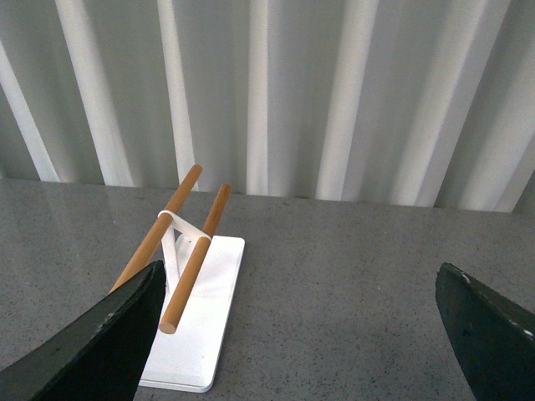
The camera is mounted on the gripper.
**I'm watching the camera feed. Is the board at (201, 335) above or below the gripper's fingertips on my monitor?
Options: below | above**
below

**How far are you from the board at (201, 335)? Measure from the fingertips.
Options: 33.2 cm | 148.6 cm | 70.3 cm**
33.2 cm

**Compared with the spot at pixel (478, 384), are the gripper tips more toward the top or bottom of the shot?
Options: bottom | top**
top

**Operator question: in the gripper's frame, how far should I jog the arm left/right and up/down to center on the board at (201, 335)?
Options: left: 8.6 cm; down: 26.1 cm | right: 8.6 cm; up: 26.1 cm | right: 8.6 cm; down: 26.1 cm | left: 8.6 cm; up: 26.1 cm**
left: 8.6 cm; down: 26.1 cm

